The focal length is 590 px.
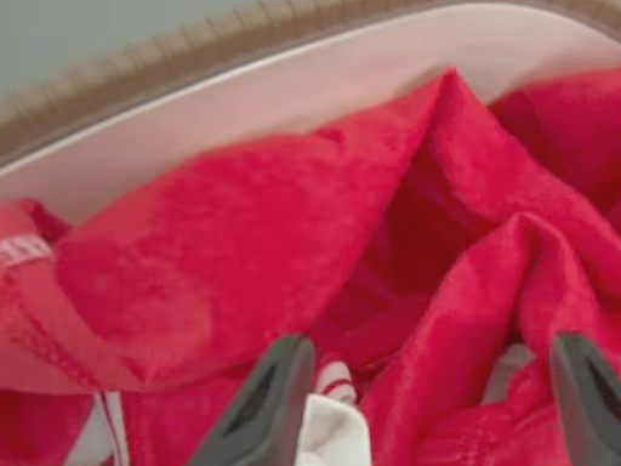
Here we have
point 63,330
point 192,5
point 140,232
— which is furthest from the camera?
point 192,5

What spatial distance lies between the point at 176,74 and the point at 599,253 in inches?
4.66

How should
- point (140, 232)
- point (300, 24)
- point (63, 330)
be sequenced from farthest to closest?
point (300, 24)
point (140, 232)
point (63, 330)

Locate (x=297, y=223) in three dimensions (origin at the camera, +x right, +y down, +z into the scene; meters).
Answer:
(-0.003, -0.002, 0.165)

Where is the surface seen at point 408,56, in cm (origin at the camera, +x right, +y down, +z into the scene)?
(3.1, -5.5, 19.1)

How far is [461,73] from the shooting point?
0.642 ft

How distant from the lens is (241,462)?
0.08 m

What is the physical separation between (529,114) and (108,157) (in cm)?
12.2

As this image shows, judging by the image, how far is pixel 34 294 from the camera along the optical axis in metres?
0.13

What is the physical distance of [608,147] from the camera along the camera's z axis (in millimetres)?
158

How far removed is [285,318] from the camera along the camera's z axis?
16.1 centimetres

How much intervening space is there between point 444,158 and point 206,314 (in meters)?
0.08

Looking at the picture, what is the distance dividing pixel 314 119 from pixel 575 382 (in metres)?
0.13

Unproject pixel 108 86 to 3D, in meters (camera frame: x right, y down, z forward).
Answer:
(-0.049, -0.036, 0.163)

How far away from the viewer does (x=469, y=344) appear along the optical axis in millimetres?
140

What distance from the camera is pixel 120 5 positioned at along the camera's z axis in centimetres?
35.2

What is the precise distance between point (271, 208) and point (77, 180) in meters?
0.05

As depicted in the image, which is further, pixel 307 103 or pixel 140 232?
pixel 307 103

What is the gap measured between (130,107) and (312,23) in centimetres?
5.4

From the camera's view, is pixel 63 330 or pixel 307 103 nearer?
pixel 63 330

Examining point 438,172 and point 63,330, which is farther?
point 438,172

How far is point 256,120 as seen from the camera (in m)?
0.19

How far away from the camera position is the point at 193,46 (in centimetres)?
16.6
